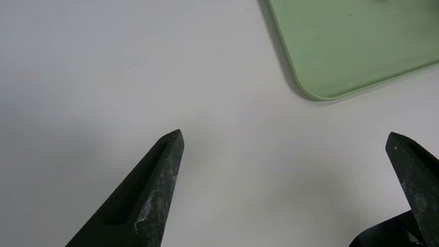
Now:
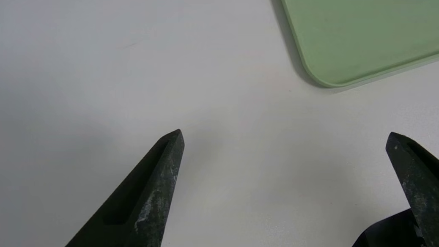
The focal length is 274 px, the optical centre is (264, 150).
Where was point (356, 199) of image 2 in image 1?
[348, 206]
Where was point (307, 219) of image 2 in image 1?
[301, 226]
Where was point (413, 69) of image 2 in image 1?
[399, 81]
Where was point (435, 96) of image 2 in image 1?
[422, 106]
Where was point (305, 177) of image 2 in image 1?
[298, 186]
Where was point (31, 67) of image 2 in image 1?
[38, 85]
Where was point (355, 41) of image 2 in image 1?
[344, 56]
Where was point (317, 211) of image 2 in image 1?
[311, 218]
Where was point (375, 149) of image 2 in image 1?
[365, 157]
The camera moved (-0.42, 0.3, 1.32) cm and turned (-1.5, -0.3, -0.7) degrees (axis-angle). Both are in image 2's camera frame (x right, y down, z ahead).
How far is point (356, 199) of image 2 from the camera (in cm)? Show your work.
In image 1: (348, 206)
Lens distortion: small
Without the rotation = (348, 206) rotated by (1.5, 0.3, 0.7) degrees = (348, 200)
Parallax in x = 348 - 356 = -8 px, too small to triangulate
Estimated depth ≈ 27.3 cm
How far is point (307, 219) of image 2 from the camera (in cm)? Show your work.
In image 1: (301, 226)
Lens distortion: small
Without the rotation = (301, 226) rotated by (1.5, 0.3, 0.7) degrees = (301, 219)
Parallax in x = 301 - 307 = -6 px, too small to triangulate
Estimated depth ≈ 26.4 cm
